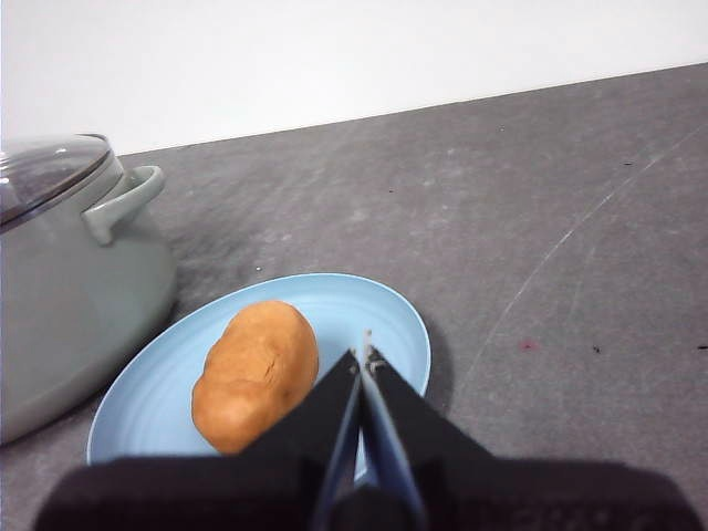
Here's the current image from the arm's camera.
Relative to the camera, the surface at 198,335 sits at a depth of 35.8 cm.
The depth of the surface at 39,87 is 88.2 cm.
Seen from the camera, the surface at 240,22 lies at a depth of 75.1 cm.
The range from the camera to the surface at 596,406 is 25.3 cm.
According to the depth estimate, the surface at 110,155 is 35.4 cm from the camera.
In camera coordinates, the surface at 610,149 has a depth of 49.1 cm.
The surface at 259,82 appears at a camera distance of 79.9 cm.
